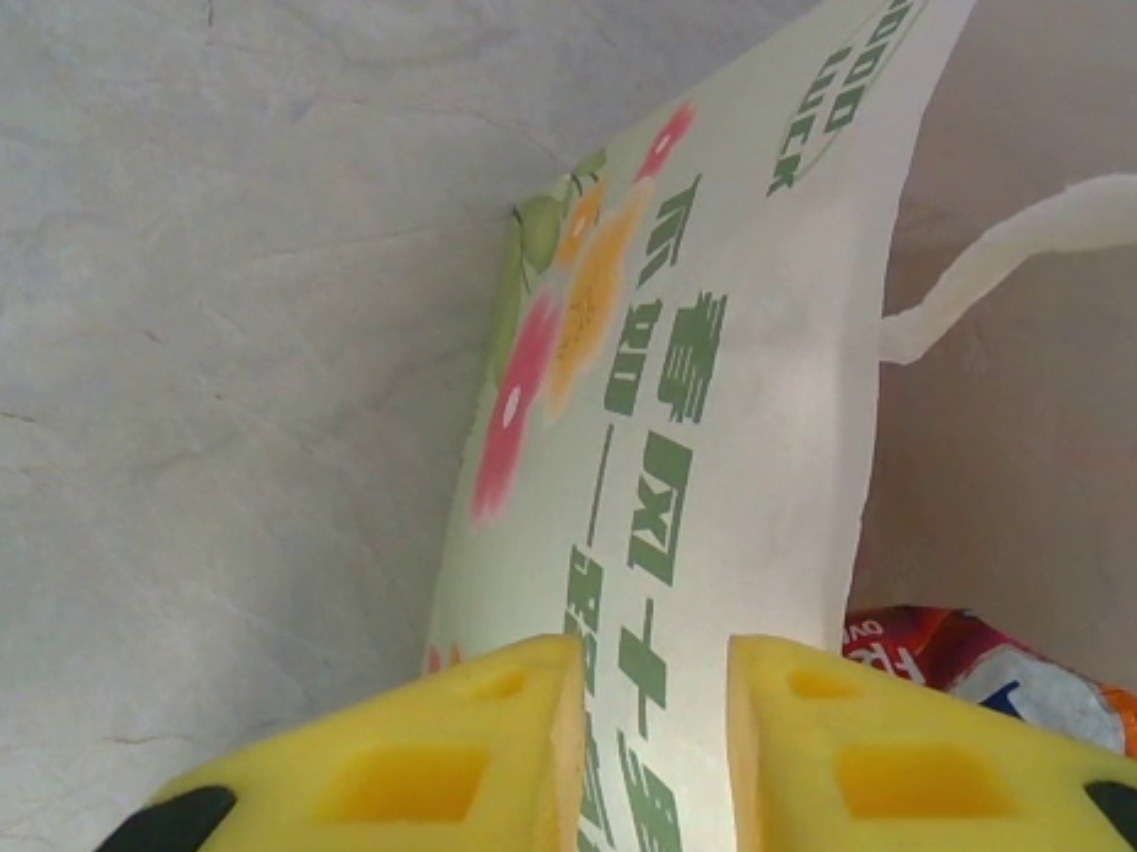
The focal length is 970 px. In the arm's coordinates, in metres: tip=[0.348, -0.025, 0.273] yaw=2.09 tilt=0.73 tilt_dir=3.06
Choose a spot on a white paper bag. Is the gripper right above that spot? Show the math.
White paper bag: at (688, 369)
Where the gripper would land: (306, 518)
Error right in the picture ≈ 0.028 m
Error up in the picture ≈ 0.035 m
Picture right, in the arm's axes = (cos(yaw), sin(yaw)) = (cos(2.09), sin(2.09)) = (-0.496, 0.868)
Picture up, in the arm's axes = (-sin(yaw), cos(yaw)) = (-0.868, -0.496)
Move = error right · picture right + error up · picture up = 0.028 · (-0.496, 0.868) + 0.035 · (-0.868, -0.496) = (-0.044, 0.007) m
New position = tip + move = (0.348, -0.025) + (-0.044, 0.007) = (0.304, -0.018) m
Length of the move = √((-0.044)² + 0.007²) = 0.045 m
Lined up (within 0.02 m)? 0.045 ≥ 0.02, so no
